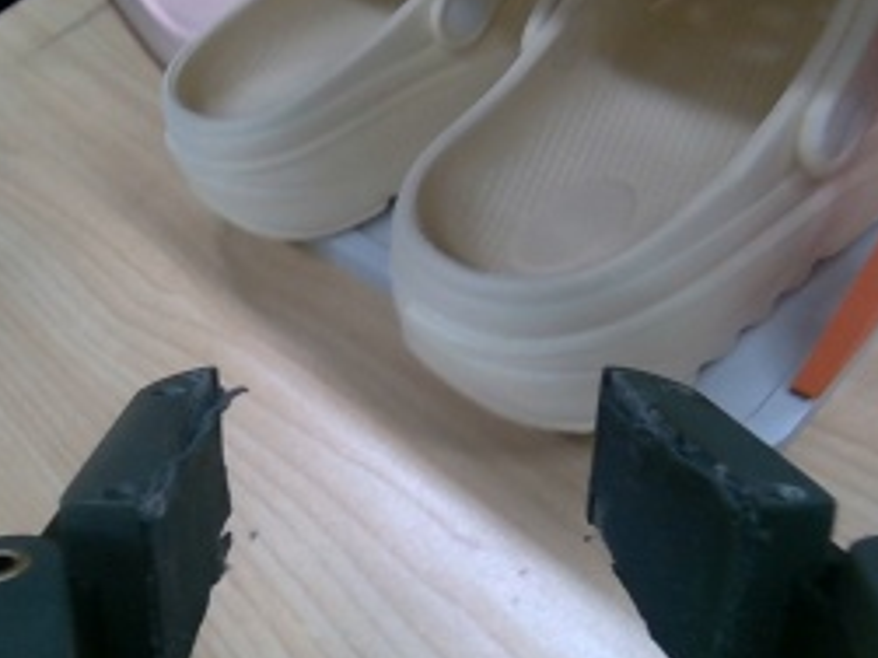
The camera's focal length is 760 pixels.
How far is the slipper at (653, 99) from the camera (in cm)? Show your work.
Physical size ≈ 10.1 cm
Opposite edges: (552, 11), (832, 255)
Size in the image = sqrt((832 - 552)^2 + (255 - 11)^2) = 371 px
Distance from the camera = focal length * physical size / size in the image = 760 * 10.1 / 371 = 20.7 cm
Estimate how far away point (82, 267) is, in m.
0.32
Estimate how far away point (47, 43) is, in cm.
44.4
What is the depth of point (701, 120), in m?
0.22
